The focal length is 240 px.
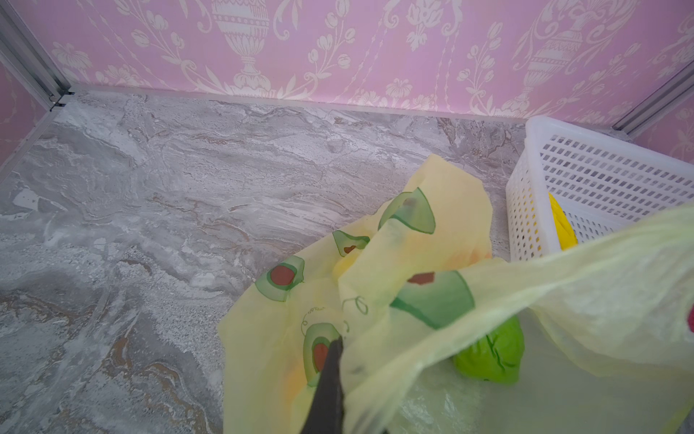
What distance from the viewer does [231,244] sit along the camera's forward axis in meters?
0.29

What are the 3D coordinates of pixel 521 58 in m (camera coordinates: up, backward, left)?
(0.270, -0.454, -0.331)

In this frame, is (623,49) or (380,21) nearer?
(380,21)

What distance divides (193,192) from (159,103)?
0.630 feet

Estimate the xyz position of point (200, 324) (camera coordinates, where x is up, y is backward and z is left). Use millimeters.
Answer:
(-106, -247, 145)

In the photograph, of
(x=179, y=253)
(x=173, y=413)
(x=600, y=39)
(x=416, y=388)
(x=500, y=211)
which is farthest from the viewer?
(x=600, y=39)

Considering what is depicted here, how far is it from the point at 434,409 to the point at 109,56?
2.127 ft

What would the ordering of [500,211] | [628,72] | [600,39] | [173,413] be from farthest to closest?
[628,72]
[600,39]
[500,211]
[173,413]

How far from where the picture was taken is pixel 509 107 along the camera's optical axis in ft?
1.78

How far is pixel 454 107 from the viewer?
20.74 inches

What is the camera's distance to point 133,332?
23.5 cm

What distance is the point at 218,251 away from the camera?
28.8 cm

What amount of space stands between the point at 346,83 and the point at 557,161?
14.56 inches

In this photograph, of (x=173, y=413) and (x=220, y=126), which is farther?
(x=220, y=126)

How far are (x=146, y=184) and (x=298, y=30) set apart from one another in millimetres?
310

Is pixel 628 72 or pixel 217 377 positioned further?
pixel 628 72

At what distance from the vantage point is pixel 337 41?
1.334 feet

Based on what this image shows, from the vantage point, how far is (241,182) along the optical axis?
13.54 inches

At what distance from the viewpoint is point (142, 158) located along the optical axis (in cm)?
34.0

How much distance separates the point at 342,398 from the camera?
6.7 centimetres

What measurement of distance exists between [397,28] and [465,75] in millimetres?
169

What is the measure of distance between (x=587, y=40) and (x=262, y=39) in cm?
57.6

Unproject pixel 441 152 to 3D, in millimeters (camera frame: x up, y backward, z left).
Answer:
(102, -440, -175)
